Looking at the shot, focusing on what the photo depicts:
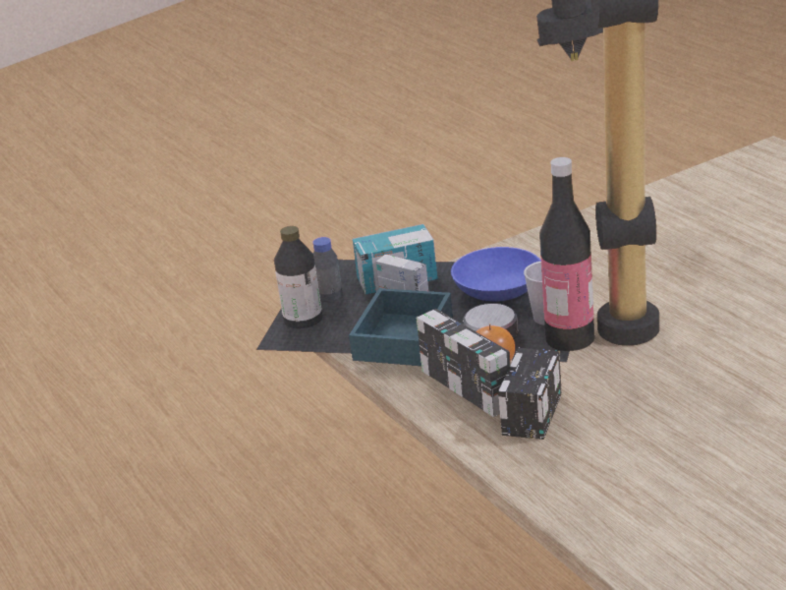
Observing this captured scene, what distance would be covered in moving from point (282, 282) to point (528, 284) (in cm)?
39.6

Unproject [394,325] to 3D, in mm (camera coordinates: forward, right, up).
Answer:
(2298, 2, -50)

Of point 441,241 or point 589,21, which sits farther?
point 441,241

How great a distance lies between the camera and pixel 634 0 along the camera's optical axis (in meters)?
1.884

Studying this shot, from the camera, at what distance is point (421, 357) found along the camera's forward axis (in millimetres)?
2162

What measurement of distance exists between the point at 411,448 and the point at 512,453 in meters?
1.086

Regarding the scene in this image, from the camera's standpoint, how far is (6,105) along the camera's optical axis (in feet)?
16.955

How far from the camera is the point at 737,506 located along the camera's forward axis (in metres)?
1.817

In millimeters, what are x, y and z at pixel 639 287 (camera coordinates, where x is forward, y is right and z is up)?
(2151, 373, 11)

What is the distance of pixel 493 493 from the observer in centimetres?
190.5

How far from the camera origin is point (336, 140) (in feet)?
14.974

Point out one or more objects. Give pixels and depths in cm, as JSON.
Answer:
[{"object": "tray", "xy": [394, 325], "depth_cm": 229.8}, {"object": "bottle", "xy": [566, 266], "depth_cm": 211.0}]

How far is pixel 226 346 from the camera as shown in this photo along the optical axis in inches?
137.71

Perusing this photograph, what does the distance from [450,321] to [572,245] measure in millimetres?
211

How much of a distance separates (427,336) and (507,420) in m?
0.204

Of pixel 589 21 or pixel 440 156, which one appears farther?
pixel 440 156

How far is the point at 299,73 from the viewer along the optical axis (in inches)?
202.48
